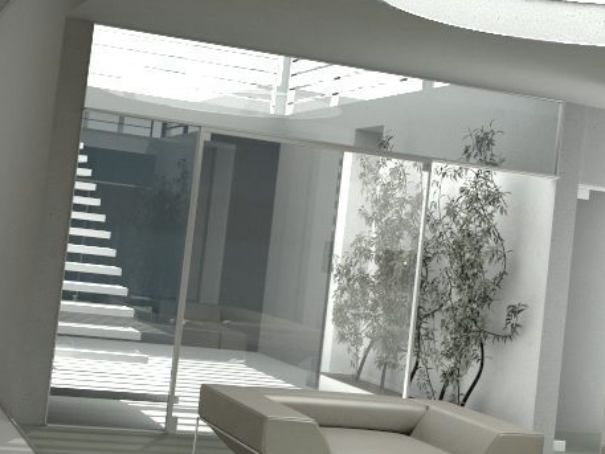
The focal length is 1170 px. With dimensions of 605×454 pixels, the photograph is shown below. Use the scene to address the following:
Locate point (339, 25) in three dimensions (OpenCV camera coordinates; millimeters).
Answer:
(222, -1212, 7045)

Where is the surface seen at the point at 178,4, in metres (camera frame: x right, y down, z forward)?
(-0.74, -1.32, 6.89)

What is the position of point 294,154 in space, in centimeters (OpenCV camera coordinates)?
(-6, -52, 829)

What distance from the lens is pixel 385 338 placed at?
8590mm

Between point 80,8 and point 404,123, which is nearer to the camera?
point 80,8

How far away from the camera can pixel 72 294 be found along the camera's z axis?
306 inches

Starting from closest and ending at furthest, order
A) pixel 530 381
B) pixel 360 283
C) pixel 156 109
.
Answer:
pixel 156 109 < pixel 360 283 < pixel 530 381

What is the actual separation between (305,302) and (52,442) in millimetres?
2111

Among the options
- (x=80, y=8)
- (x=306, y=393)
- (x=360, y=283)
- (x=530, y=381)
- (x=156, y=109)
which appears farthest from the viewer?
(x=530, y=381)

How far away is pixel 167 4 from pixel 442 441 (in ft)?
9.74

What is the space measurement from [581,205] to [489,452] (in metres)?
4.10

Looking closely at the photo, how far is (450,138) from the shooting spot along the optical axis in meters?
8.80

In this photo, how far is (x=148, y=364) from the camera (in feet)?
26.2

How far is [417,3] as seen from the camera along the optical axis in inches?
255

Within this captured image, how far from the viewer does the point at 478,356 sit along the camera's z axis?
961 cm

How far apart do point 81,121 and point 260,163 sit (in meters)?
1.29

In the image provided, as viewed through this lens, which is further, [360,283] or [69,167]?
[360,283]

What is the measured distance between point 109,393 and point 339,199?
2.12 meters

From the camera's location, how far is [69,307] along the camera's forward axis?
776 centimetres

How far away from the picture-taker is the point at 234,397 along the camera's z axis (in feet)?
19.1

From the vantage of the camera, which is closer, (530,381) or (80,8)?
(80,8)

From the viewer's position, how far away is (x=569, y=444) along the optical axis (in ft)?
31.0

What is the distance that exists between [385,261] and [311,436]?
327 cm
